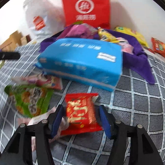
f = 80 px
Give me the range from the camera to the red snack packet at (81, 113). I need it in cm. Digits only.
9.6
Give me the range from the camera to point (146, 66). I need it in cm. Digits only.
13.4
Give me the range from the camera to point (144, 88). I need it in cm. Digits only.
13.2
